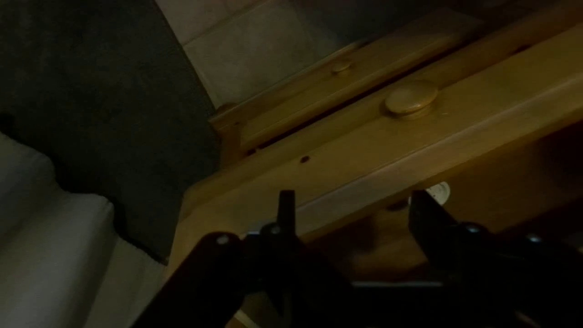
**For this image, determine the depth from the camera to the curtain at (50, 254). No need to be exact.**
Its depth is about 89 cm.

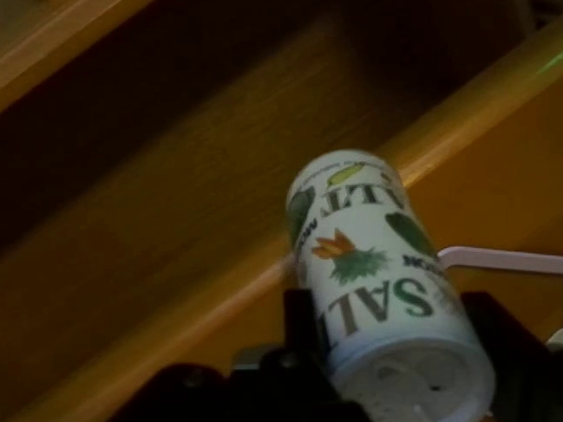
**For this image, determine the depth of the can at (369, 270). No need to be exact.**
Its depth is about 16 cm.

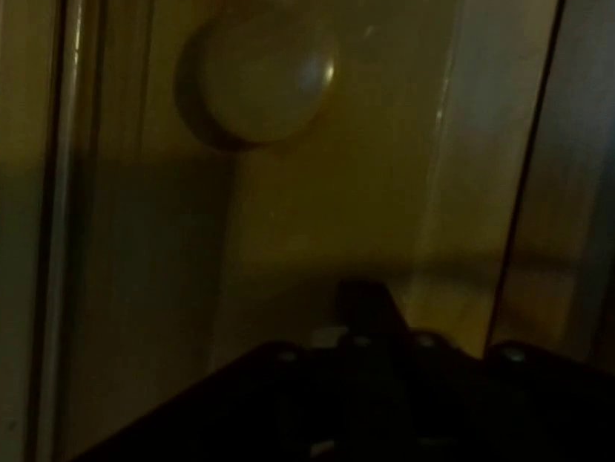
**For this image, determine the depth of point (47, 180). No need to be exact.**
Its depth is about 17 cm.

